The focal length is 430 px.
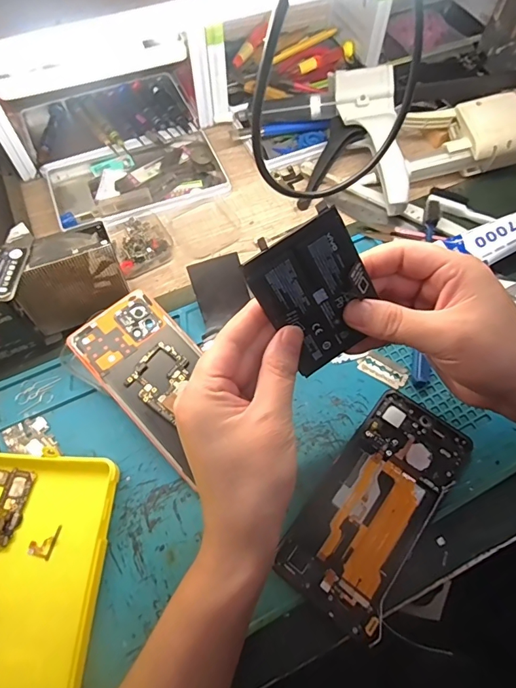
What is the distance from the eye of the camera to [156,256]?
42.2 centimetres

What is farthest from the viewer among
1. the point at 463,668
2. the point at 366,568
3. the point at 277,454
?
the point at 463,668

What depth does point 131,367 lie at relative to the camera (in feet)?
1.125

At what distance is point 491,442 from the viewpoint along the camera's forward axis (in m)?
0.340

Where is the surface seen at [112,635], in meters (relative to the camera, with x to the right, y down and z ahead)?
(-0.094, 0.188, 0.280)

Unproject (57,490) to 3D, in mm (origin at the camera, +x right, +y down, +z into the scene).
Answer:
(-145, 106, 313)

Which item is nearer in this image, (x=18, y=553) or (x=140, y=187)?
(x=18, y=553)

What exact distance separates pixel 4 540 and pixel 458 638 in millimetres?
445

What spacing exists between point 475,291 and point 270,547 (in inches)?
7.11

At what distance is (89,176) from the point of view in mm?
470

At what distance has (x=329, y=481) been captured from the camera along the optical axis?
324mm

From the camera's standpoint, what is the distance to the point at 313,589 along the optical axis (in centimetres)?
28.7

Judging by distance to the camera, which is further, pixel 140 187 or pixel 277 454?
pixel 140 187

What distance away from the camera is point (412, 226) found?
1.444ft

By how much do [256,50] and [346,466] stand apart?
0.481 meters

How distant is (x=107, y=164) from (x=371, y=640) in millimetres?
489

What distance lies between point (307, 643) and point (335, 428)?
0.476 ft

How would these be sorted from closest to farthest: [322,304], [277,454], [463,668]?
1. [277,454]
2. [322,304]
3. [463,668]

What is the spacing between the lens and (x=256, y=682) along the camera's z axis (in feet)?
0.880

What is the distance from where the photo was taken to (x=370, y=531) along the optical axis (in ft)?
1.009

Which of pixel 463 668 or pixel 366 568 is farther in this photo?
pixel 463 668

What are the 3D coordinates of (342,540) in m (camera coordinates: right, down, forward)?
(0.059, 0.138, 0.304)

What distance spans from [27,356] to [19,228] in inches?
4.45
